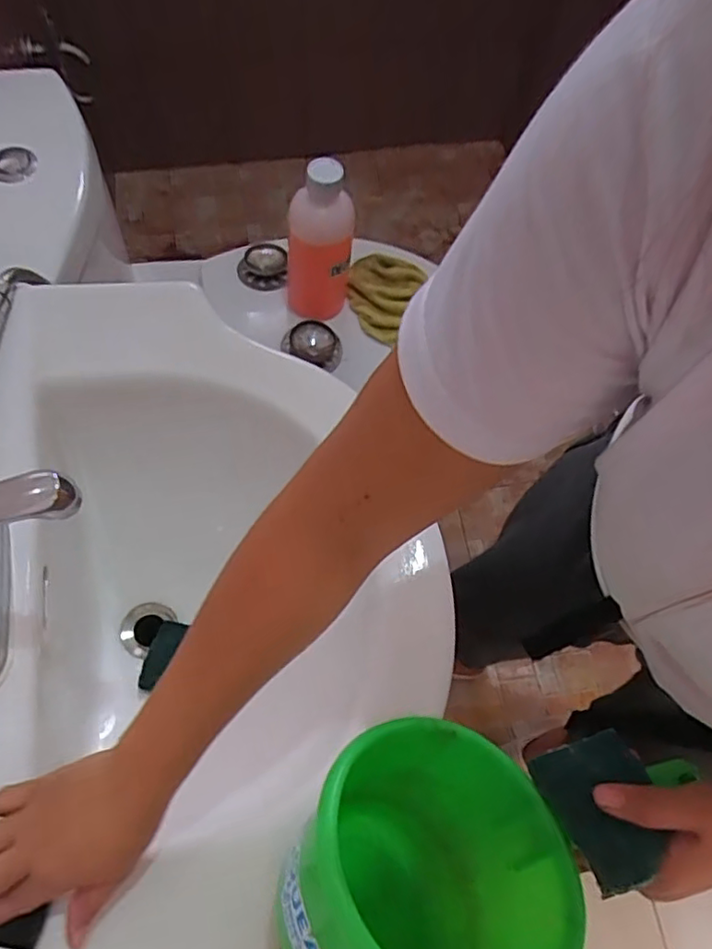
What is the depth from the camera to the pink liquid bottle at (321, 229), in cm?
85.9
